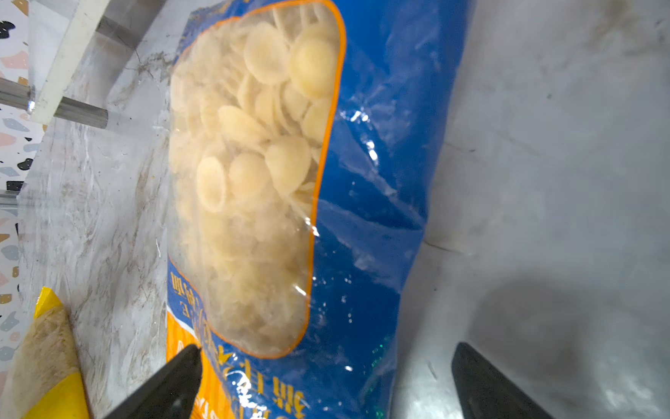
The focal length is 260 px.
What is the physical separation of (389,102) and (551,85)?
70 mm

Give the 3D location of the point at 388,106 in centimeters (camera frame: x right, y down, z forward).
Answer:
(1.5, -2.7, 7.3)

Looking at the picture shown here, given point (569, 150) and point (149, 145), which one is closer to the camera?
point (569, 150)

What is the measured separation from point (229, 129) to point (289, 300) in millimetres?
65

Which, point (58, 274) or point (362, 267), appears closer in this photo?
point (362, 267)

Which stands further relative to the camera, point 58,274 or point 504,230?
point 58,274

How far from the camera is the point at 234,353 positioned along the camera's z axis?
112 mm

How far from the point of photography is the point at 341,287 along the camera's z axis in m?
0.082

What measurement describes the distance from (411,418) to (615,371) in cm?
7.4

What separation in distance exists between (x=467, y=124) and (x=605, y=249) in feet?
0.200

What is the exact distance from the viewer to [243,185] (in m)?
0.099

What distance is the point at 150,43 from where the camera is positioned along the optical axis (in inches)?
10.74

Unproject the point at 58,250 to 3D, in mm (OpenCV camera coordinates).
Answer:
(-460, 64, 411)

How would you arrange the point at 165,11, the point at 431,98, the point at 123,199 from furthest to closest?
the point at 123,199 > the point at 165,11 > the point at 431,98

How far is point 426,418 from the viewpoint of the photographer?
0.111 m

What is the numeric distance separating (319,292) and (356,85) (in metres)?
0.061

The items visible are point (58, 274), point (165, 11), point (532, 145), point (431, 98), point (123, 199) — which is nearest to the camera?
point (431, 98)

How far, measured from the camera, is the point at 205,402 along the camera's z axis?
0.542ft

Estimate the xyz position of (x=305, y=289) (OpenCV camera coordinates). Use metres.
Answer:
(-0.010, 0.025, 0.087)

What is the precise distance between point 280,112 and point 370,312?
0.068 metres

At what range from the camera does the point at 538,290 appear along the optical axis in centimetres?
9.5

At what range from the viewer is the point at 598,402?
0.085 m

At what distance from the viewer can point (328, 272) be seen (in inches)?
3.24
